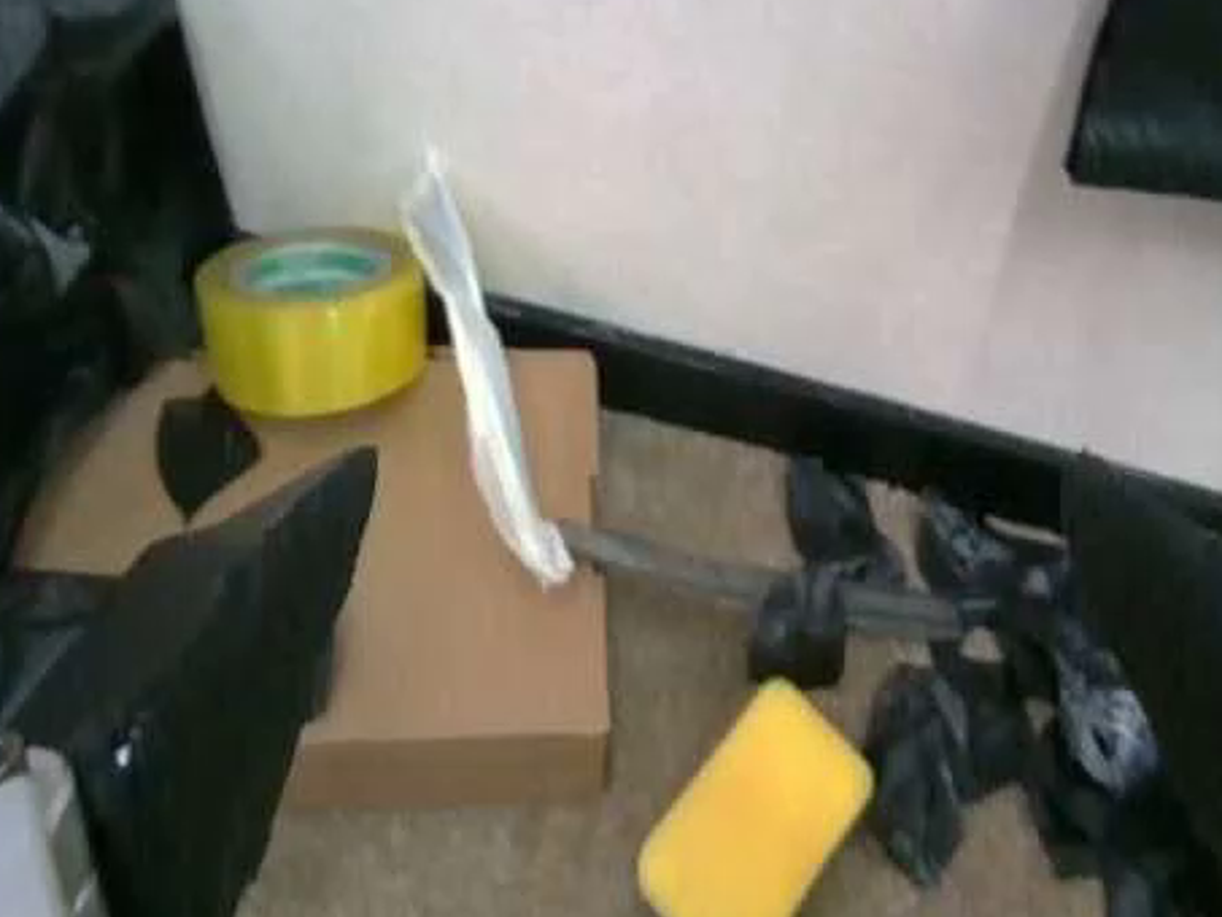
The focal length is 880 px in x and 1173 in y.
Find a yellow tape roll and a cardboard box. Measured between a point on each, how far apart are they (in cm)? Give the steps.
Yellow tape roll: pixel (311, 314), depth ≈ 44.9 cm
Cardboard box: pixel (468, 670), depth ≈ 42.5 cm
Offset across the image ≈ 15.8 cm
Depth offset = 44.9 - 42.5 = 2.4 cm
Straight-line distance = √(offset across the image² + depth offset²) = √(15.8² + 2.4²) = 16.0 cm
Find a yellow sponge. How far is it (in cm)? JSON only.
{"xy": [732, 864], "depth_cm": 41.8}
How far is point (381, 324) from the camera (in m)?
0.47
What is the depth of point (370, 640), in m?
0.43
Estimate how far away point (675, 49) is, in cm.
43.6
